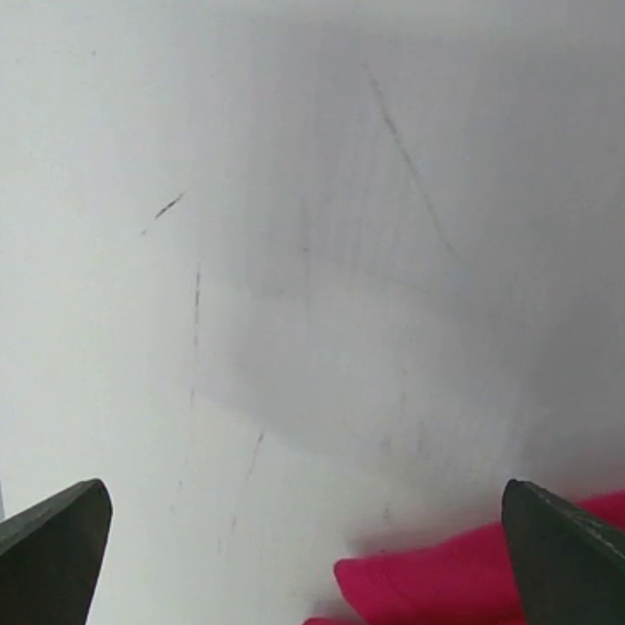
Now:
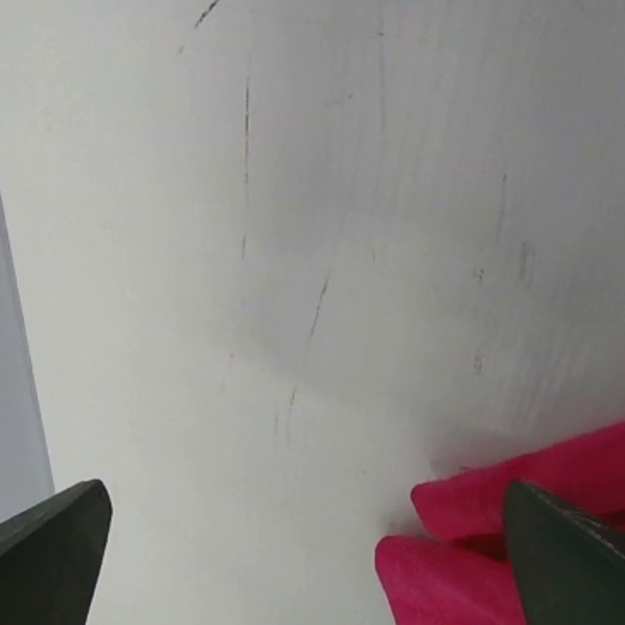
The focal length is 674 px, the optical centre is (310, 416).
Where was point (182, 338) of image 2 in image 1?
[138, 446]
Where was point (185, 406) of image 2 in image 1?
[139, 504]
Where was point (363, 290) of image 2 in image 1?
[289, 424]
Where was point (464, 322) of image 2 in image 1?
[369, 457]
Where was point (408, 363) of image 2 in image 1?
[326, 485]
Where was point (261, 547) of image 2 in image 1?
out of view
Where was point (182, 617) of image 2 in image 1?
out of view
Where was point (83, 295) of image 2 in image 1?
[50, 401]
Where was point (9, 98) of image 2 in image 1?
out of view
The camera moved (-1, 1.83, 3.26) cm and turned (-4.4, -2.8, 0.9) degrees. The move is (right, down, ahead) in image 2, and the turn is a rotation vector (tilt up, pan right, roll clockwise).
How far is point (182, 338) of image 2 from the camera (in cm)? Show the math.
In image 1: (138, 446)
Lens distortion: small
With the camera's turn undone = (138, 446) rotated by (4.4, 2.8, -0.9) degrees = (173, 397)
Shift in y = 397 - 338 = 59 px
Pixels from centre = 397 - 416 = -19 px
Depth = (focal length * move down - pixels from centre * move ahead) / shift = (674 * 1.83 - (-19) * 3.26) / 59 = (1233.42 - (-61.94)) / 59 = 1295.36 / 59 = 22.0 cm
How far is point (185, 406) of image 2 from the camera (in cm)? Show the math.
In image 1: (139, 504)
Lens distortion: small
With the camera's turn undone = (139, 504) rotated by (4.4, 2.8, -0.9) degrees = (176, 453)
Shift in y = 453 - 406 = 47 px
Pixels from centre = 453 - 416 = 37 px
Depth = (focal length * move down - pixels from centre * move ahead) / shift = (674 * 1.83 - 37 * 3.26) / 47 = (1233.42 - 120.62) / 47 = 1112.8 / 47 = 23.7 cm
